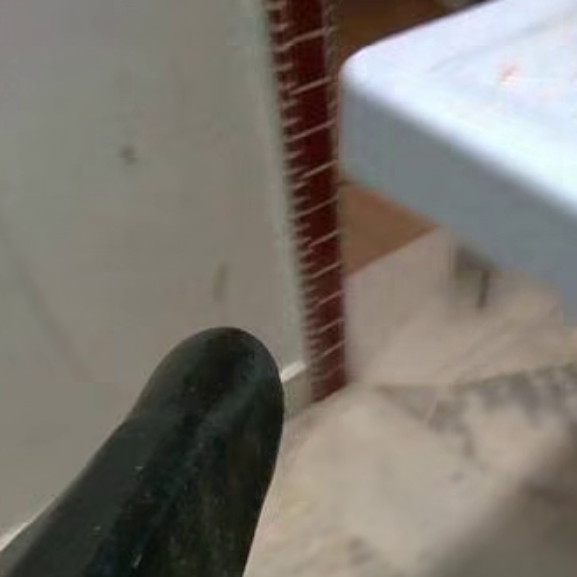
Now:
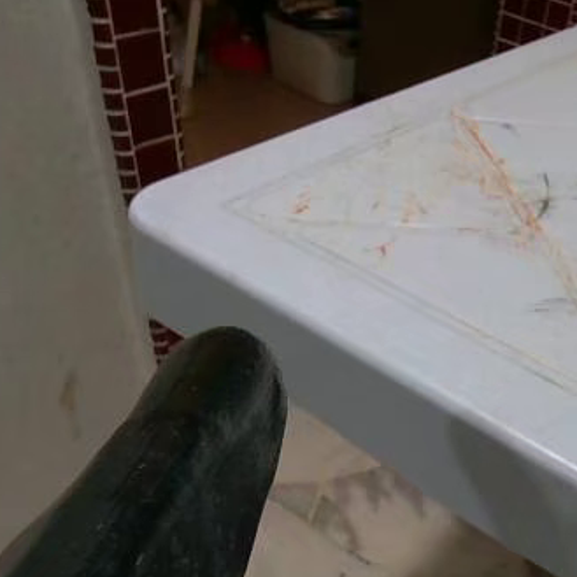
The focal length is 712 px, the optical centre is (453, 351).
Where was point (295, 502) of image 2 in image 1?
[414, 403]
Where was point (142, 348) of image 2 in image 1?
[286, 246]
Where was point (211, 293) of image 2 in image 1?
[428, 150]
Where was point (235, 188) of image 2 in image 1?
[442, 53]
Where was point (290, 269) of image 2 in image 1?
[506, 127]
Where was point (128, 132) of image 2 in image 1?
[285, 25]
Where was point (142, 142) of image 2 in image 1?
[297, 37]
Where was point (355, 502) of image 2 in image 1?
[471, 408]
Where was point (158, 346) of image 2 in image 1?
[302, 242]
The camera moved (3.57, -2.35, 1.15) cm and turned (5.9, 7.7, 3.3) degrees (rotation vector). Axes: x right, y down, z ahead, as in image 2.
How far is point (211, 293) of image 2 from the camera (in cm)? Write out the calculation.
In image 1: (428, 150)
Lens distortion: small
Corrected for the turn = (428, 150) rotated by (-5.9, -7.7, -3.3) degrees = (323, 229)
Shift in x = 323 − 211 = 112 px
Pixels from centre = 323 − 453 = -130 px
Depth = (focal length × move right − pixels from centre × move ahead) ÷ shift = (712 × 3.57 − (-130) × 1.15) ÷ 112 = (2541.84 − (-149.5)) ÷ 112 = 2691.34 ÷ 112 = 24.0 cm
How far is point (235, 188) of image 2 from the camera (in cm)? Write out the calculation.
In image 1: (442, 53)
Lens distortion: small
Corrected for the turn = (442, 53) rotated by (-5.9, -7.7, -3.3) degrees = (333, 137)
Shift in x = 333 − 235 = 98 px
Pixels from centre = 333 − 453 = -120 px
Depth = (focal length × move right − pixels from centre × move ahead) ÷ shift = (712 × 3.57 − (-120) × 1.15) ÷ 98 = (2541.84 − (-138)) ÷ 98 = 2679.84 ÷ 98 = 27.3 cm
